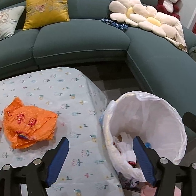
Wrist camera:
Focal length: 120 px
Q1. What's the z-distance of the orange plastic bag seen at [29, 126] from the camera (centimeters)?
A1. 22.6 centimeters from the camera.

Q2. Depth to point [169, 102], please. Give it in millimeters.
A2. Around 491 millimeters.

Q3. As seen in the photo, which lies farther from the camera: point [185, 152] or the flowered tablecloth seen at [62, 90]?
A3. point [185, 152]

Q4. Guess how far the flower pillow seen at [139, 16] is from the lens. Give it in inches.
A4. Somewhere near 37.3 inches.

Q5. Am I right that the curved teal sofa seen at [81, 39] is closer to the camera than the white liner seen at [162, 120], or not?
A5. No.

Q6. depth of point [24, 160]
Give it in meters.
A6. 0.204 meters, roughly.

